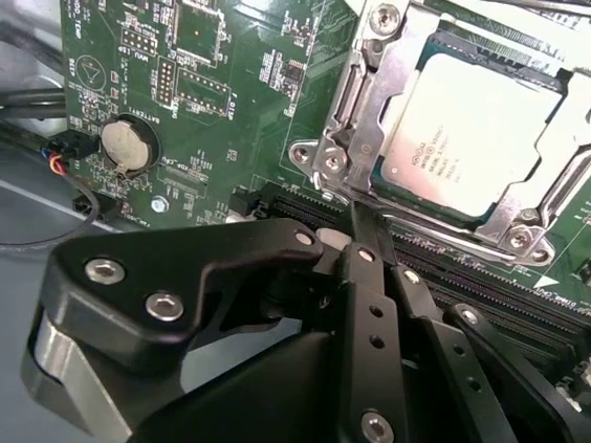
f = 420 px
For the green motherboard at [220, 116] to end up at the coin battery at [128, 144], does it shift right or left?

left

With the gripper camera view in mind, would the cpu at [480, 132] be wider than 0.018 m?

Yep.

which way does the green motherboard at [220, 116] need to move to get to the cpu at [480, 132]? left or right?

right

